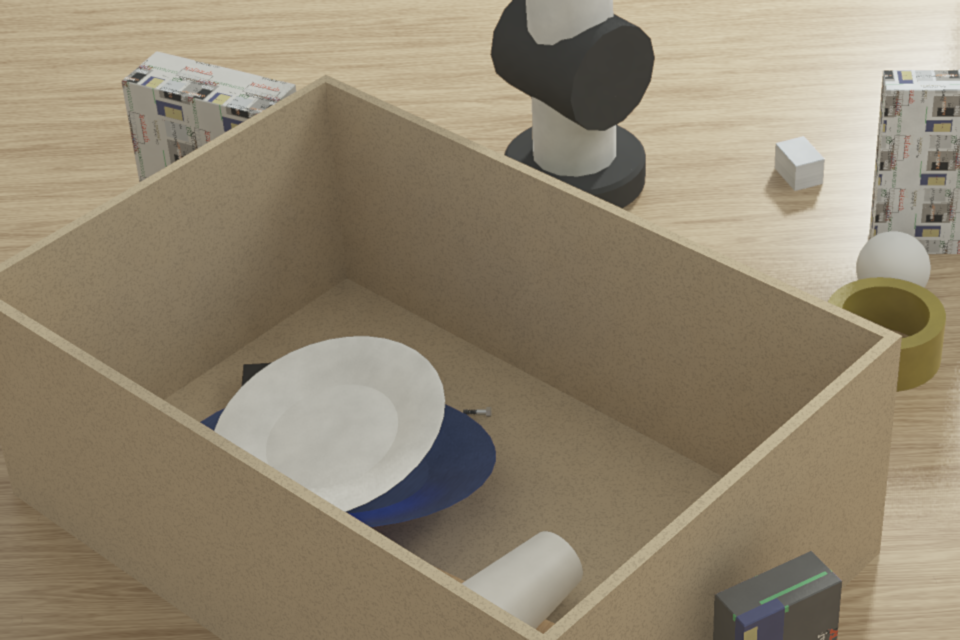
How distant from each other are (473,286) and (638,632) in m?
0.526

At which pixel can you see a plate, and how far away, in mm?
(340,416), 1645 mm

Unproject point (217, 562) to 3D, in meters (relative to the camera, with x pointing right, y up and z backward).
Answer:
(-0.196, -0.181, -1.529)

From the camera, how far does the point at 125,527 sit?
161.2cm

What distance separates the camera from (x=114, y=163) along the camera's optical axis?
2.133m

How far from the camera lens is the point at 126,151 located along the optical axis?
215.0cm

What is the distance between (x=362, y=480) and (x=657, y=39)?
87.0 centimetres

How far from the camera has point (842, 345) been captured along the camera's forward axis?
1.531 metres

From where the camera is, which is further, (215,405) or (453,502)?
(215,405)

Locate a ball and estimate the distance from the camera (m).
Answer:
[894, 258], 1.840 m

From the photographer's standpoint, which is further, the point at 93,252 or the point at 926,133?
the point at 926,133

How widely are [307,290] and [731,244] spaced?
40.8 cm

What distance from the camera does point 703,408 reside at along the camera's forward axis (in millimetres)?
1680

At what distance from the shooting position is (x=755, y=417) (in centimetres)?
164.1

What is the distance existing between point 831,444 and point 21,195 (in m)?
0.972

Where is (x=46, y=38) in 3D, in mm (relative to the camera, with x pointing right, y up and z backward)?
(-495, 322, -2346)

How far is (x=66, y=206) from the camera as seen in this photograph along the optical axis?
6.804ft

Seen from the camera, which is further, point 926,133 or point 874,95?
point 874,95

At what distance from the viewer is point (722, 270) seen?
158.2 centimetres
